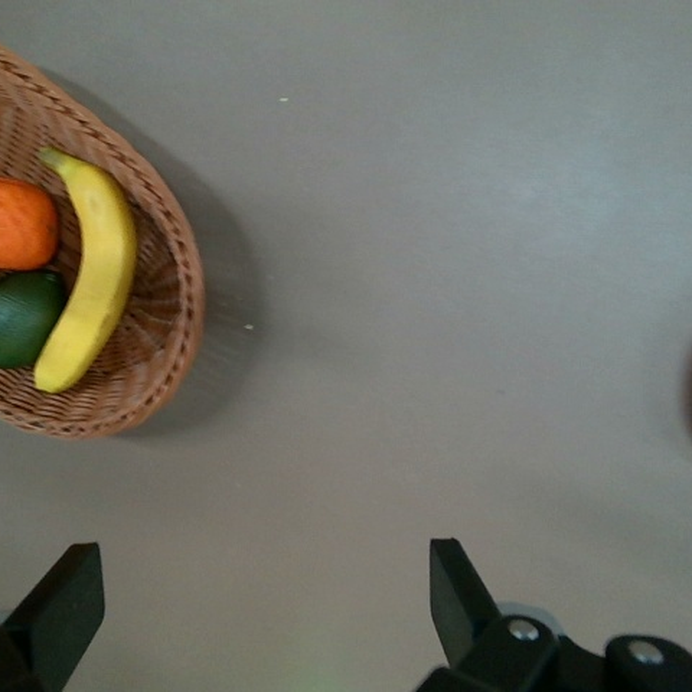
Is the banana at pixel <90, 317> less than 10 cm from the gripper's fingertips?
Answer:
no
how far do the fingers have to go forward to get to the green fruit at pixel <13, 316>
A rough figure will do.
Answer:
roughly 27 cm
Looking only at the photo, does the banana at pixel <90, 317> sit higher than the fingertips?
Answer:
yes
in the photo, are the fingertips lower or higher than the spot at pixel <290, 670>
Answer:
higher
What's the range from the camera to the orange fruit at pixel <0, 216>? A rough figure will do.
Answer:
roughly 39 cm
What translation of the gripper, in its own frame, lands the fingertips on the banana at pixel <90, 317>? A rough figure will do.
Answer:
left 15 cm / up 5 cm / forward 27 cm
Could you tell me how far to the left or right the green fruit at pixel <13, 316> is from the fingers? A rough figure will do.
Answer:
left 21 cm
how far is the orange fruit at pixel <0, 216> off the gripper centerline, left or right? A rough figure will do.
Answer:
left 20 cm
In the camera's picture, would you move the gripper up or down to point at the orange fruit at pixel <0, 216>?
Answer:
up
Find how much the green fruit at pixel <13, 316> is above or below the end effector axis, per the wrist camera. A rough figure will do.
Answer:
up 5 cm
